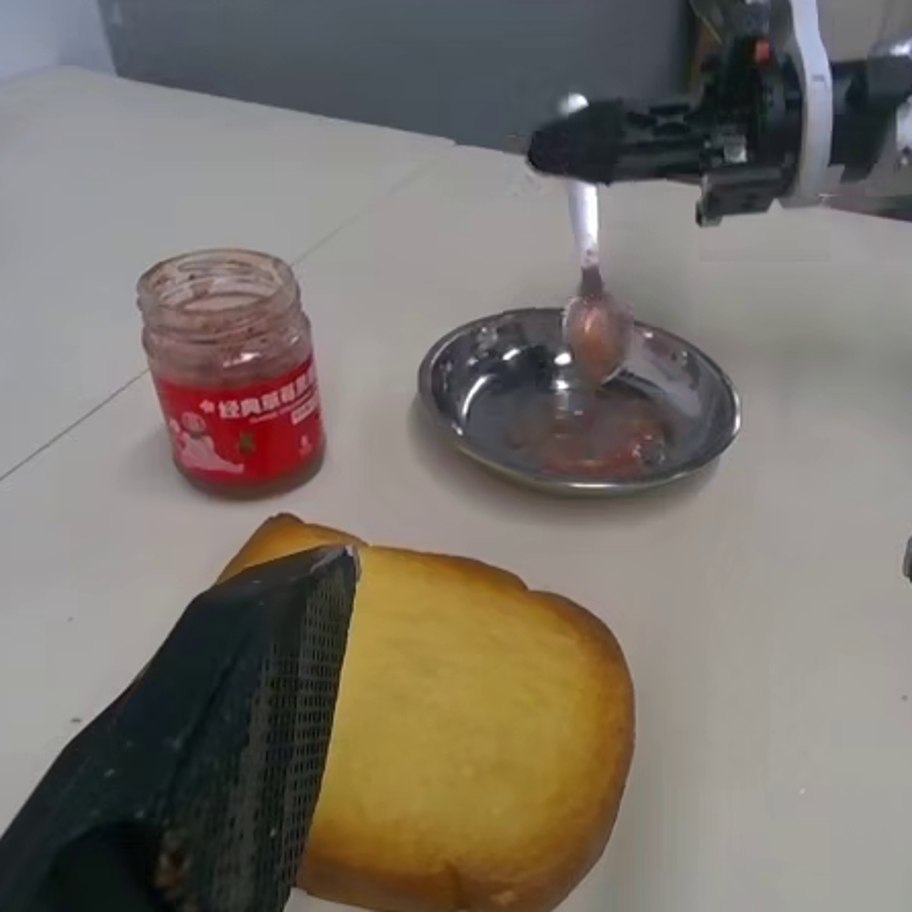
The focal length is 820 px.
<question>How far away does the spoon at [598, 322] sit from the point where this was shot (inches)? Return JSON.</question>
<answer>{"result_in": 14.9}</answer>
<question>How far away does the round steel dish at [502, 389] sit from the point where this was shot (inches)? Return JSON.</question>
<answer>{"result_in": 15.0}</answer>
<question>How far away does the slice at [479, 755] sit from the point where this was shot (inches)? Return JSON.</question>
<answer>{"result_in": 8.5}</answer>
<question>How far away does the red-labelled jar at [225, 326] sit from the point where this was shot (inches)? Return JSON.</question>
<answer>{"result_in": 10.7}</answer>
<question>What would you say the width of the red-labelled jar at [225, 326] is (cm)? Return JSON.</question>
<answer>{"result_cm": 5.4}</answer>
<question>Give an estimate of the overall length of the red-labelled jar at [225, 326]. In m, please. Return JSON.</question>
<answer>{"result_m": 0.091}</answer>
